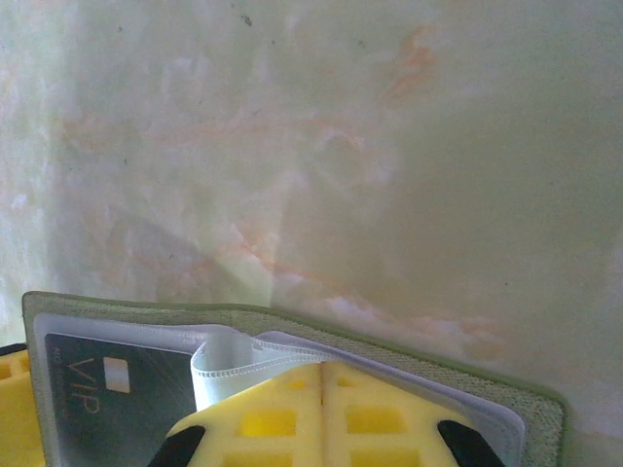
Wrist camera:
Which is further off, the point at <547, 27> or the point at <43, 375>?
point at <43, 375>

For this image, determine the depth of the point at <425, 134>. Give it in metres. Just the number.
0.078

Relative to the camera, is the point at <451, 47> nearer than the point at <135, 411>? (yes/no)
Yes.

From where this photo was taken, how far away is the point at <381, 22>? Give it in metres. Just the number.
0.080

